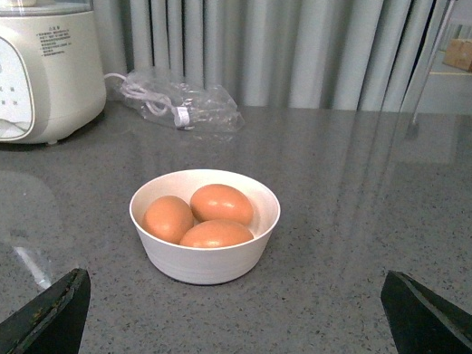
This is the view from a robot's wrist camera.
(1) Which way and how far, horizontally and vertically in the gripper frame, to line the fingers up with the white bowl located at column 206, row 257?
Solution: 5 mm to the left, 86 mm down
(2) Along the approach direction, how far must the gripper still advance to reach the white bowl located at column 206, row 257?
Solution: 116 mm
